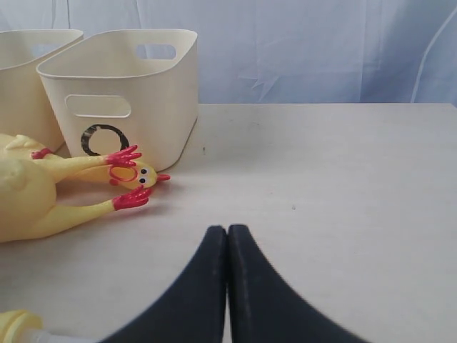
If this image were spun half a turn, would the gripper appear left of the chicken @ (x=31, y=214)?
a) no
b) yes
b

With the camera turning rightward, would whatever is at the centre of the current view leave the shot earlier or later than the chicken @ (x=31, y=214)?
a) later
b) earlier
a

